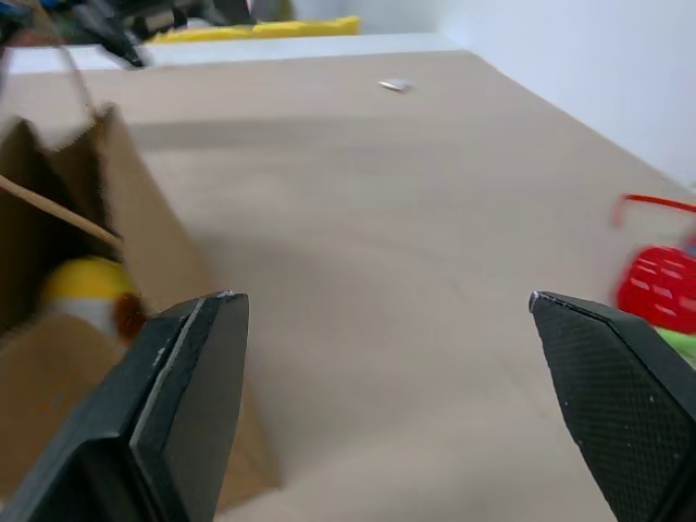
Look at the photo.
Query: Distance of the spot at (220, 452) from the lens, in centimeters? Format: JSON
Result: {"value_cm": 7.5}
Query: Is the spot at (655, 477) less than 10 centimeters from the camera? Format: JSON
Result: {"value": true}
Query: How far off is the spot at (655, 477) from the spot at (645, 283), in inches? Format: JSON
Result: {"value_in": 12.7}
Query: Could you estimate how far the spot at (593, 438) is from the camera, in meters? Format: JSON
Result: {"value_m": 0.078}
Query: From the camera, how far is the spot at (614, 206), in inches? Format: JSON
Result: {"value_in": 17.9}
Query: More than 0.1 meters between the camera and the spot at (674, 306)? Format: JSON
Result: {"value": true}
